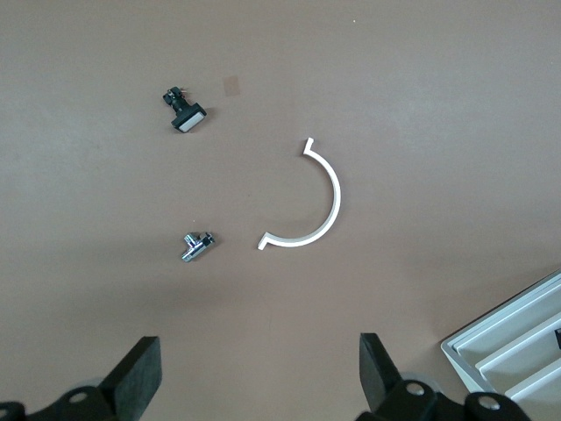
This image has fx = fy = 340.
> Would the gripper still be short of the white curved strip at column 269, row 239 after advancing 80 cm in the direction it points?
no
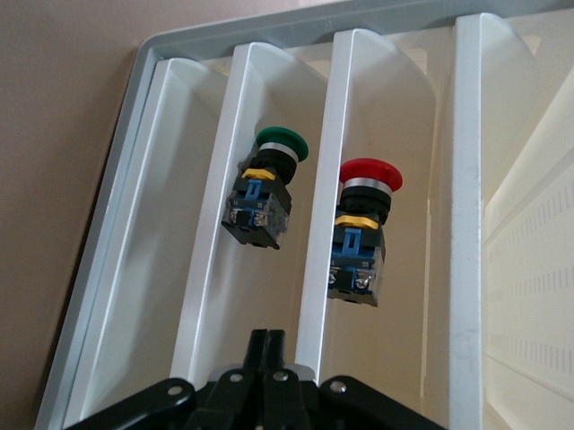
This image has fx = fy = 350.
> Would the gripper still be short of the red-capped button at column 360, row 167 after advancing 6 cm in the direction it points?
no
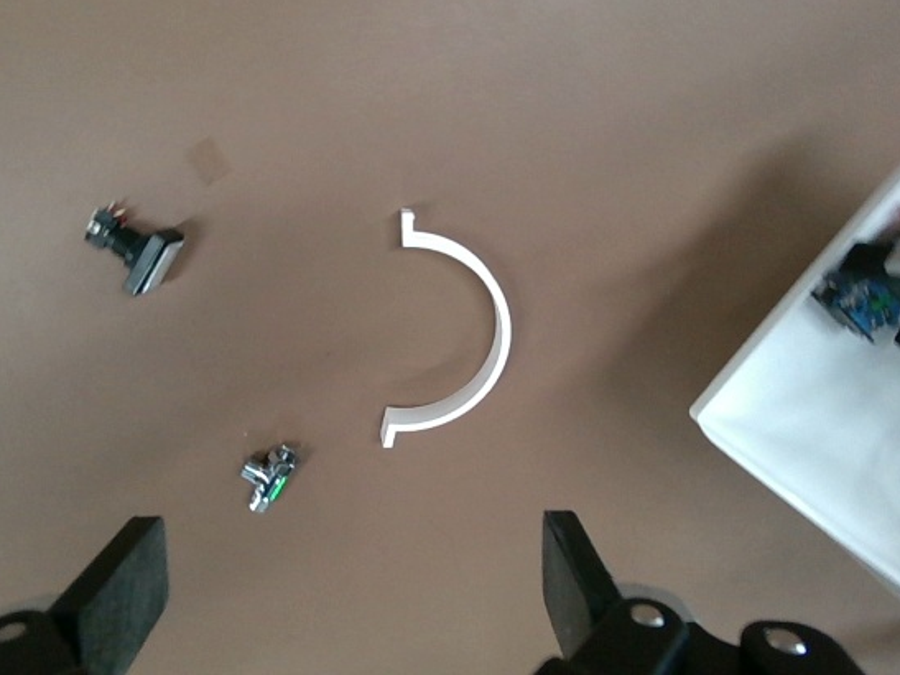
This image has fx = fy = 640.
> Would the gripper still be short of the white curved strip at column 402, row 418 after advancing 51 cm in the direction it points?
no
